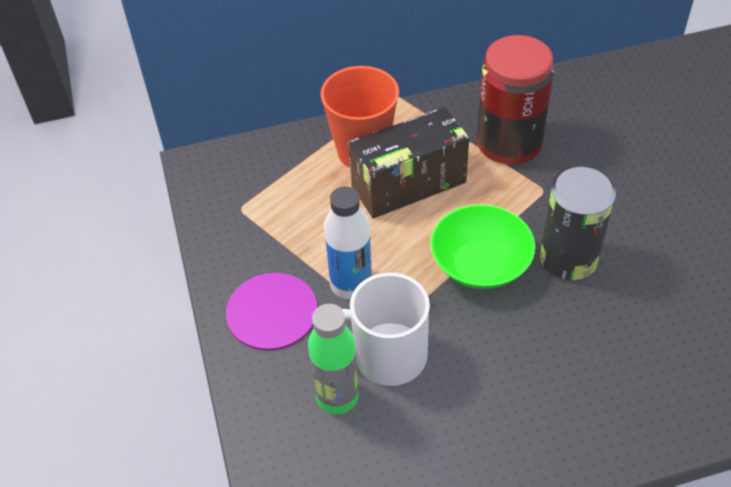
The true length of the jar, not its pixel size, is 15.5 centimeters.
To fit around the jar, the fingers should spread 7.9 centimeters.
The real-world distance between the cup at 358,101 and the bowl at 482,246 is approximately 24.6 centimeters.
The distance from the camera to the cup at 358,101 comes out to 118.3 centimeters.
